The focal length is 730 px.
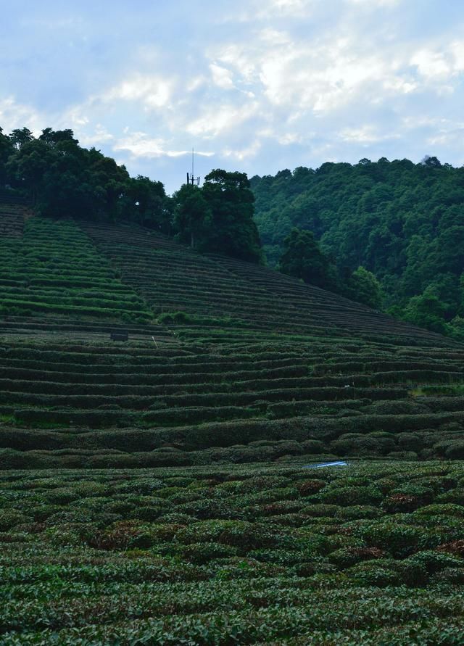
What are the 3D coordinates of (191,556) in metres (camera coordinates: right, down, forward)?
(-1.03, 5.98, 18.81)

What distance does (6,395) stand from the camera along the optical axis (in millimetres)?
47062

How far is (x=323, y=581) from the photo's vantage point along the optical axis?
627 inches

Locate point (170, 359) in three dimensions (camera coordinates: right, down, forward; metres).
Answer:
(-4.77, 2.85, 56.59)

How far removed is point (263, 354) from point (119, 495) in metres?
33.3

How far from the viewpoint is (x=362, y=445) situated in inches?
1587

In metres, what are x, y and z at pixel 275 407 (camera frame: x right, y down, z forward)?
(2.87, 5.56, 48.16)

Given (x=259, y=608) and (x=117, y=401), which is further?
(x=117, y=401)

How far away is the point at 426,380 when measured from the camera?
186 feet

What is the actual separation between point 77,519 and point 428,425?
2746 cm

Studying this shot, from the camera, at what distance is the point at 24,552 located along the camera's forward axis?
17.9 metres

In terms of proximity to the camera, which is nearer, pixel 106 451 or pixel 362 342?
pixel 106 451

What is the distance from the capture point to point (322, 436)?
4288 cm

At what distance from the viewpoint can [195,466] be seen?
3691cm

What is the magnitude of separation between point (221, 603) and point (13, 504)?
14488 mm

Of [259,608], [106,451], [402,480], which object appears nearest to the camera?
[259,608]

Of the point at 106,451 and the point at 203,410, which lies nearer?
the point at 106,451

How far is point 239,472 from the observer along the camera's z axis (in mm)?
31234

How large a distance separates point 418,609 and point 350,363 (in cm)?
4539

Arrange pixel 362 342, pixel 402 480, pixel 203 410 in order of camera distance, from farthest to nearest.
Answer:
1. pixel 362 342
2. pixel 203 410
3. pixel 402 480

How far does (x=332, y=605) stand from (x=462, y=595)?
9.65 ft

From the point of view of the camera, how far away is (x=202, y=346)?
62125mm

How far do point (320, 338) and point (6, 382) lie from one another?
32906 mm
